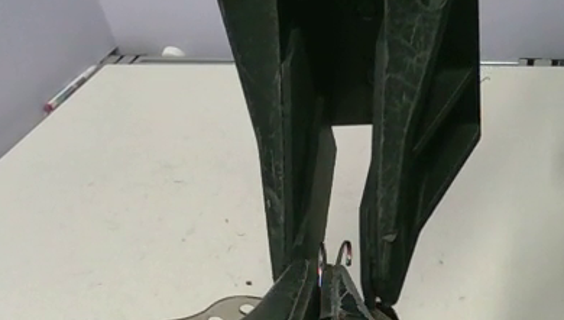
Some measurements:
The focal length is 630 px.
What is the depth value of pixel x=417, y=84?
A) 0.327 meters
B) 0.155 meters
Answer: B
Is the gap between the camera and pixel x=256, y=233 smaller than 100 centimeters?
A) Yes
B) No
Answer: A
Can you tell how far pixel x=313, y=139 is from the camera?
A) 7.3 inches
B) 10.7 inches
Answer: A
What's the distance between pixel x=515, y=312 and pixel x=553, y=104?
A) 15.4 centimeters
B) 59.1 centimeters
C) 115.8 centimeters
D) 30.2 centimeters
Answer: D
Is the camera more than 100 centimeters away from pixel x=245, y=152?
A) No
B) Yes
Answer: A
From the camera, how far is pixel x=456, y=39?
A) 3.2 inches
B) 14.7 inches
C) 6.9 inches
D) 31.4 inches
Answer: C
